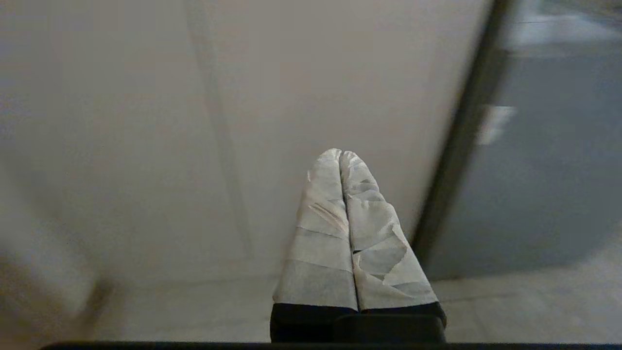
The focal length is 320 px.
- am i right that the surface at (19, 62) is further from camera than the surface at (24, 278)
Return a boolean.
- false
- Which is more close to camera, the surface at (32, 209) or the surface at (35, 153)? Reply in plain English.
- Between the surface at (32, 209) and the surface at (35, 153), the lens is nearest to the surface at (35, 153).
- Less than 1.7 metres between the lens and the surface at (25, 175)? Return a boolean.
- true
- How far off is the surface at (30, 186) from whoever took this picture? No need to be exact. Reply in plain English.
- Measured from the camera, the surface at (30, 186) is 0.78 metres away.
- For the log: distance between the surface at (19, 62) and the surface at (32, 209)? No need to be exact. Reply in plain English.
- The Euclidean distance from the surface at (19, 62) to the surface at (32, 209) measures 0.44 metres.
- Let me know the depth of the surface at (10, 214). No need to be exact. Reply in plain English.
- The z-distance from the camera to the surface at (10, 214) is 0.77 metres.
